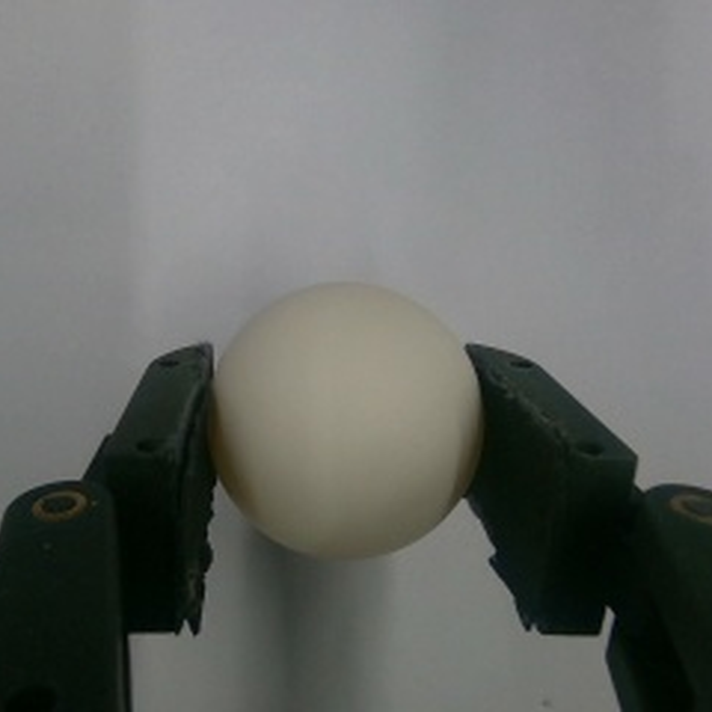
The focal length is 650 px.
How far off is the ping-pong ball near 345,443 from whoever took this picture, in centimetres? 7.2 centimetres
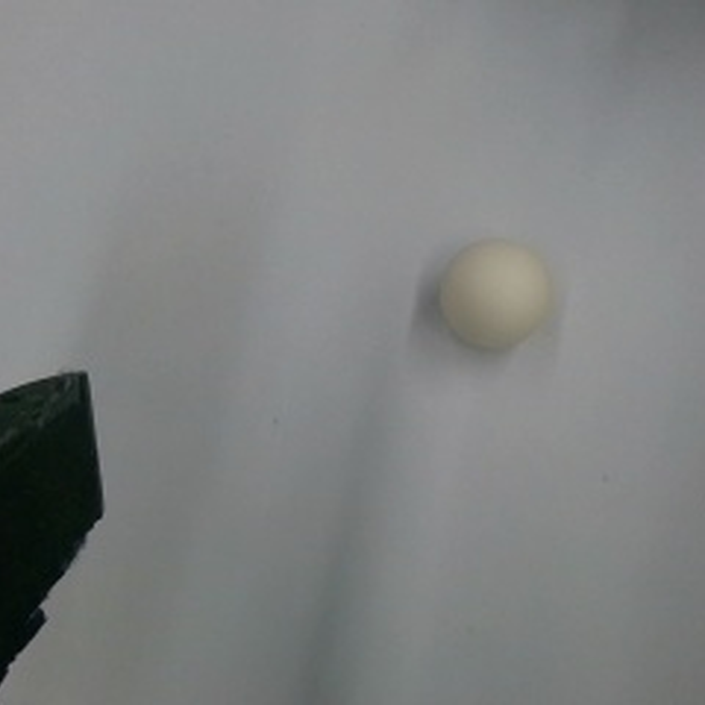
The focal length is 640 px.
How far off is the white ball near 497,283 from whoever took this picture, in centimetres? 22.2 centimetres
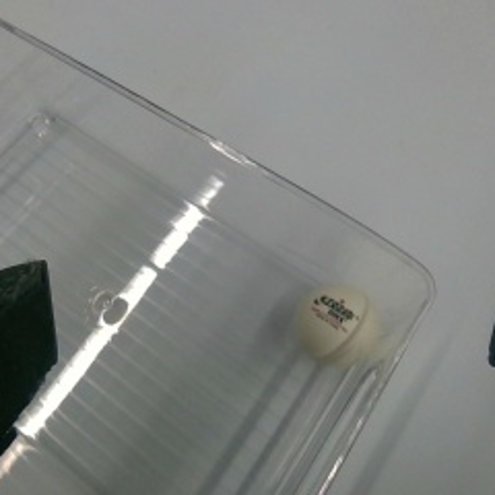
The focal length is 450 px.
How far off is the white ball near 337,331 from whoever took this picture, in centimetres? 20.0 centimetres
